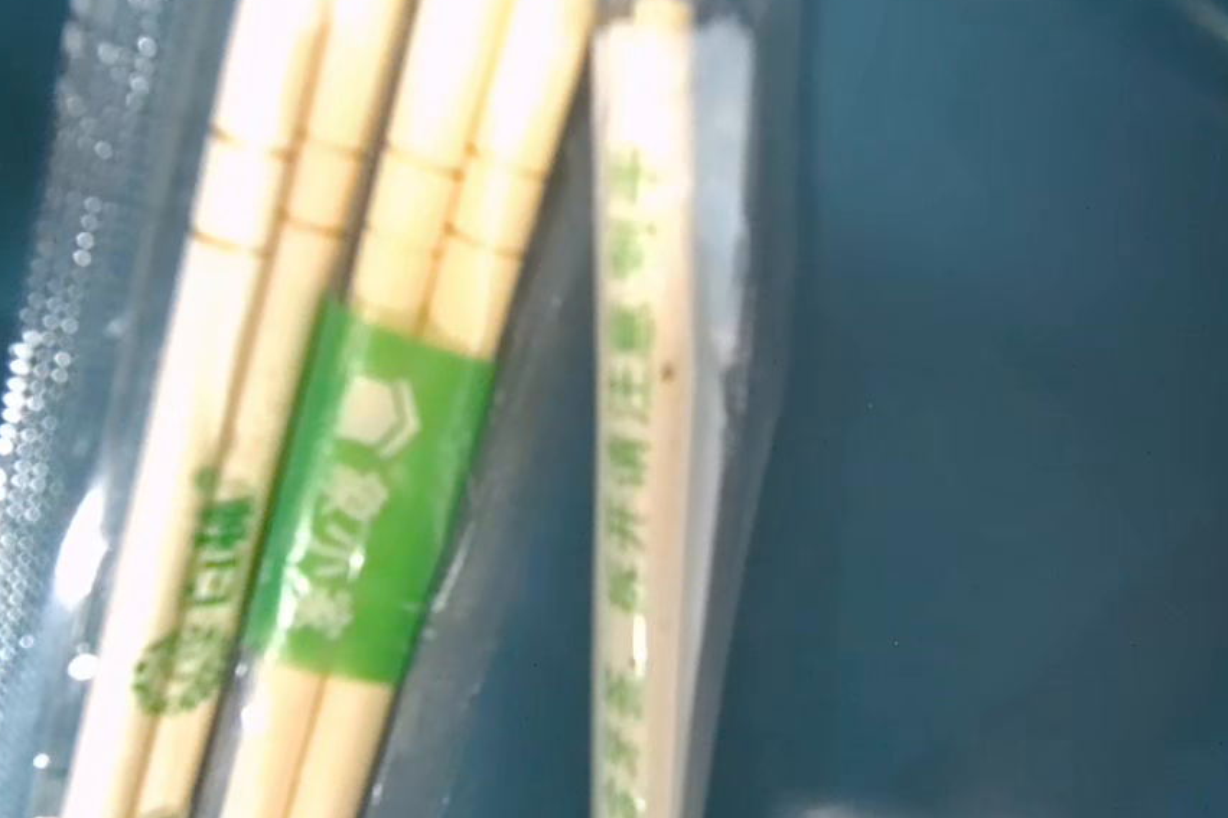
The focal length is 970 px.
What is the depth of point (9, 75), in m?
0.062
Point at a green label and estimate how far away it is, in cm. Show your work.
Position in the image: (391, 398)
Edge pixels: (321, 671), (409, 338)
Apparent size = sqrt((409 - 321)^2 + (671 - 338)^2) = 344 px
True size: about 2.6 cm
Depth = focal length * true size / apparent size = 970 * 2.6 / 344 = 7.3 cm
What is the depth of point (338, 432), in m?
0.070
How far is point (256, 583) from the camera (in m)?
0.075
